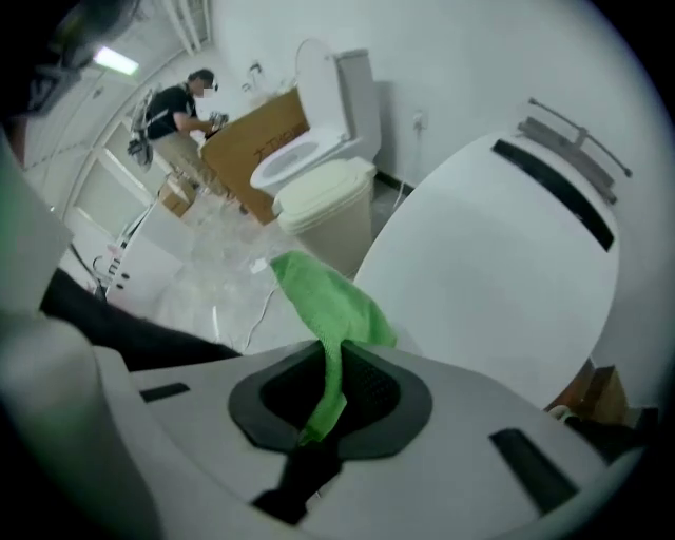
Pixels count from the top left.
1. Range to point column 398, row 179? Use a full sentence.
Point column 398, row 179 lies at roughly 81.8 cm from the camera.
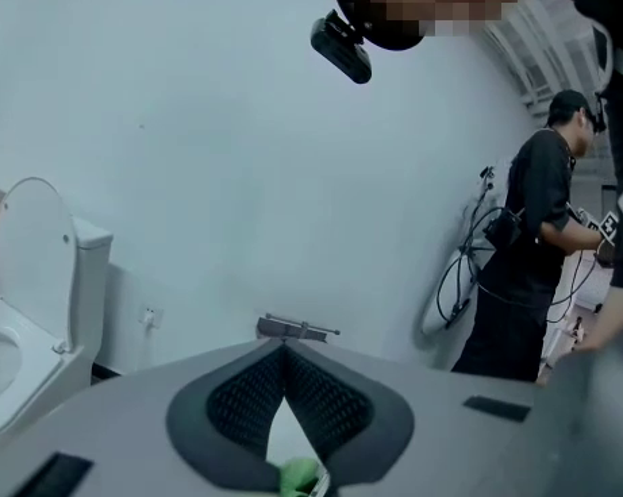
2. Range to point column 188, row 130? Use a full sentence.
Point column 188, row 130 lies at roughly 49.8 cm from the camera.
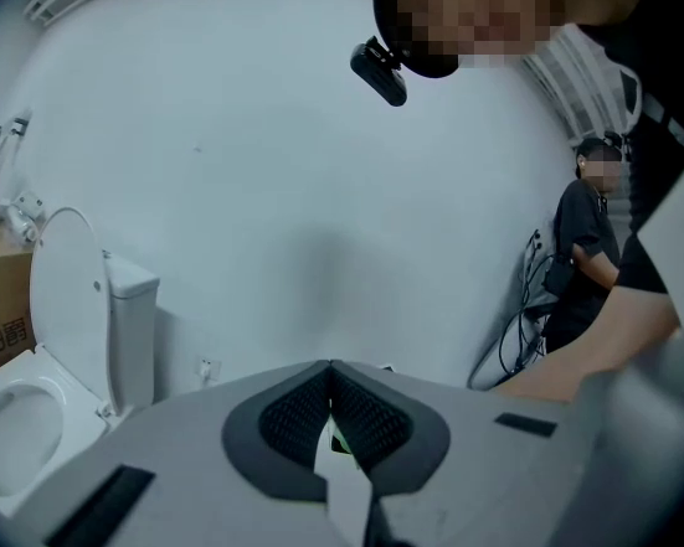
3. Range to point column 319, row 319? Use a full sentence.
Point column 319, row 319 lies at roughly 51.0 cm from the camera.
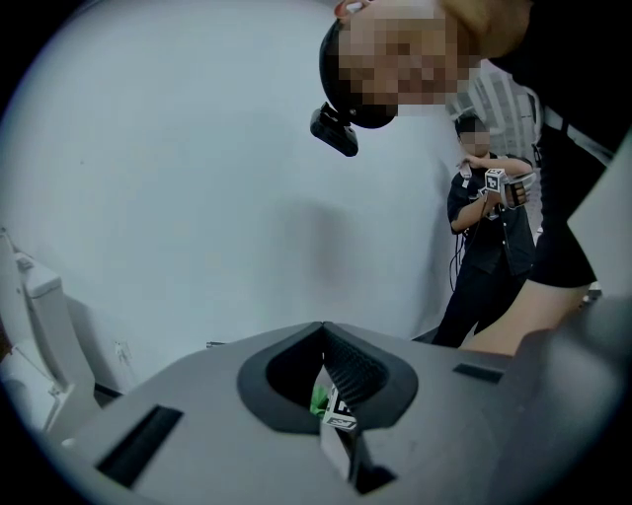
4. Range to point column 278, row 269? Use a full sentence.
Point column 278, row 269 lies at roughly 42.3 cm from the camera.
